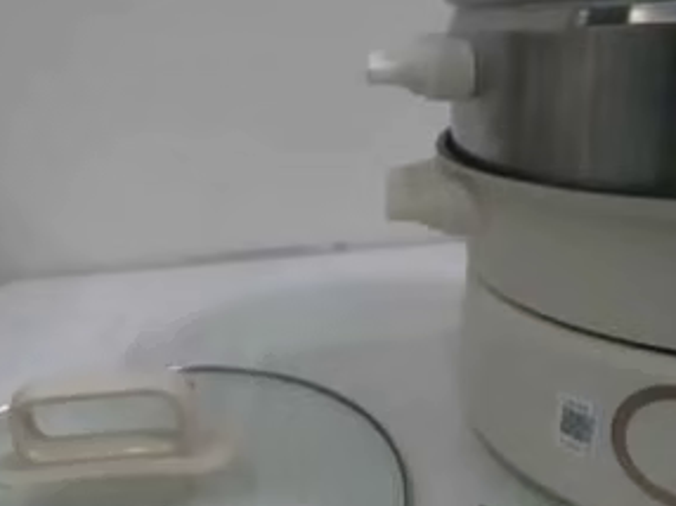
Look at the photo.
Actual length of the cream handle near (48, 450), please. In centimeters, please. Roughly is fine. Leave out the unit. 9
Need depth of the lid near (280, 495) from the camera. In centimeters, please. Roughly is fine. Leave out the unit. 38
